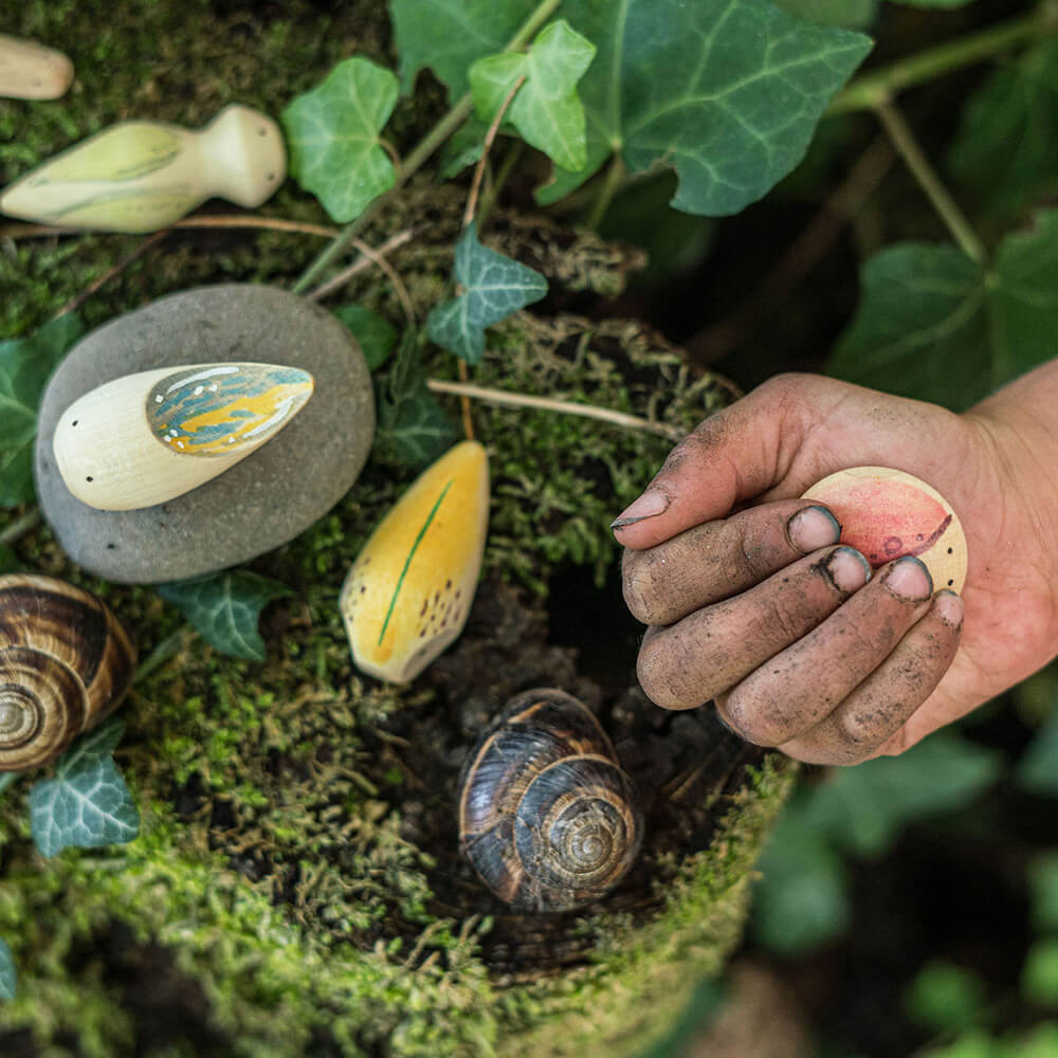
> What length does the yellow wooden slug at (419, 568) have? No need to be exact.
5 centimetres
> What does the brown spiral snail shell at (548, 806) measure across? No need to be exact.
3 centimetres
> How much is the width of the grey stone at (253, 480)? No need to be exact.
5 centimetres
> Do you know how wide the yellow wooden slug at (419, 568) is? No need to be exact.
2 centimetres
